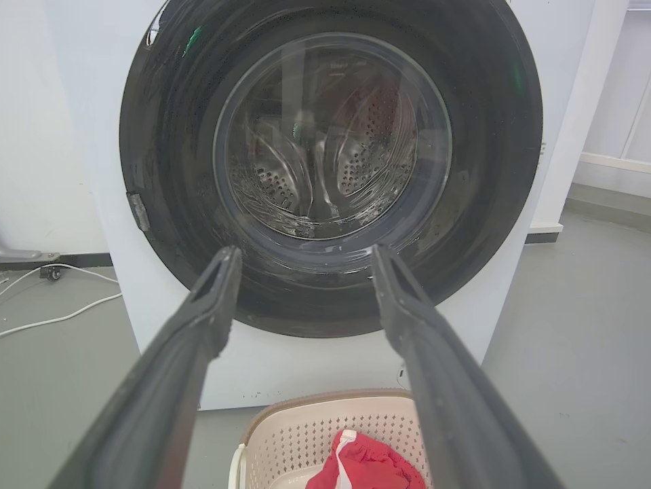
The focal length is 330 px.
**Question:** Camera distance of the spot at pixel (93, 316)? Round it.
**Answer:** The estimated depth of the spot at pixel (93, 316) from the camera is 89 centimetres.

**Question:** Can you tell me whether the spot at pixel (154, 216) or the spot at pixel (374, 420) is closer to the camera?
**Answer:** Comparing the spot at pixel (154, 216) and the spot at pixel (374, 420), the smaller distance from the camera belongs to the spot at pixel (154, 216).

**Question:** If you measured from the camera, would the spot at pixel (372, 348) or the spot at pixel (70, 189) be closer?
**Answer:** In this photo, of the spot at pixel (372, 348) and the spot at pixel (70, 189), the one closer to the camera is the spot at pixel (372, 348).

**Question:** The spot at pixel (299, 449) is how far from the camera? Round it.
**Answer:** The depth at the spot at pixel (299, 449) is 54 centimetres.

**Question:** I'd like the distance from the camera to the spot at pixel (622, 272). Round it.
**Answer:** The depth of the spot at pixel (622, 272) is 110 centimetres.

**Question:** How far is the spot at pixel (93, 316) located from the spot at pixel (70, 189)? Round it.
**Answer:** Taking depth into account, the spot at pixel (93, 316) and the spot at pixel (70, 189) are 39 centimetres apart.

